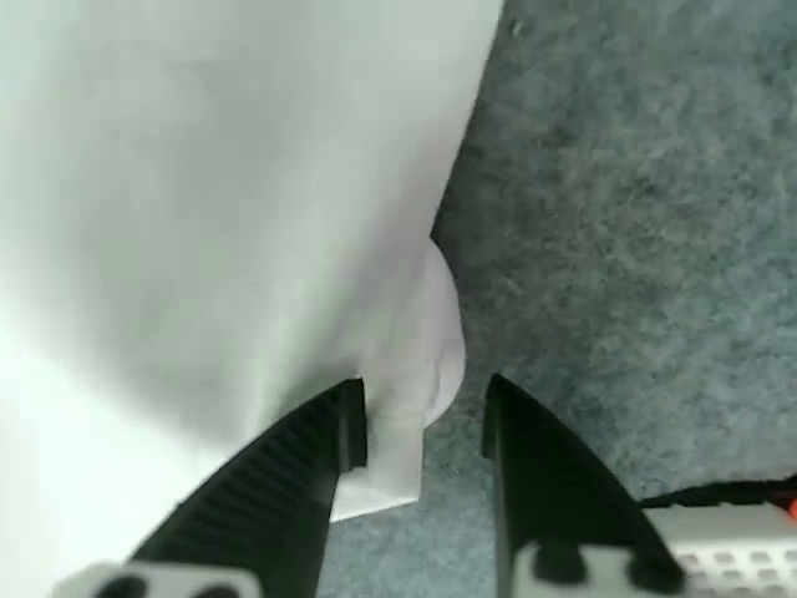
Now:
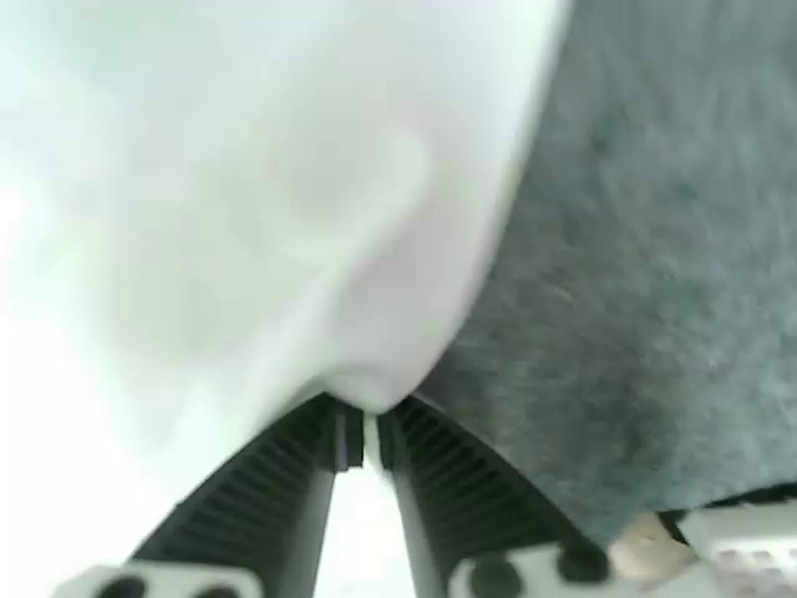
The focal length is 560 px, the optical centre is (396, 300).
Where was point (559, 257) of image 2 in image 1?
[514, 249]
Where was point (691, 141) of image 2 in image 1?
[658, 137]
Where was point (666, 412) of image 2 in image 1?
[610, 410]
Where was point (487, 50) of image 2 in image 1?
out of view
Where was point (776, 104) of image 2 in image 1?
[748, 104]
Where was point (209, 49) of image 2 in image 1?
out of view
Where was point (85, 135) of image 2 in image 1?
out of view
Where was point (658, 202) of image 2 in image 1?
[618, 198]
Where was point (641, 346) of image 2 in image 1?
[591, 344]
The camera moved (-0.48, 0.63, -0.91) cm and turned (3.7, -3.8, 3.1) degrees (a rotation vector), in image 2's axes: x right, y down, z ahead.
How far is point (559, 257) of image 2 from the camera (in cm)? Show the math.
Same point in image 1: (514, 249)
Lens distortion: small
With the camera's turn undone = (514, 249) rotated by (-3.7, 3.8, -3.1) degrees = (551, 277)
Parallax in y = 277 - 257 = 20 px
Pixels from centre = 277 - 300 = -23 px
Depth = (focal length · move down - pixels from centre · move ahead) / parallax = (560 · 0.63 - (-23) · (-0.91)) / 20 = (352.8 - 20.93) / 20 = 331.87 / 20 = 16.6 cm
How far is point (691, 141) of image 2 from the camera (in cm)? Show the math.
Same point in image 1: (658, 137)
Lens distortion: small
With the camera's turn undone = (658, 137) rotated by (-3.7, 3.8, -3.1) degrees = (691, 156)
Parallax in y = 156 - 141 = 15 px
Pixels from centre = 156 - 300 = -144 px
Depth = (focal length · move down - pixels from centre · move ahead) / parallax = (560 · 0.63 - (-144) · (-0.91)) / 15 = (352.8 - 131.04) / 15 = 221.76 / 15 = 14.8 cm
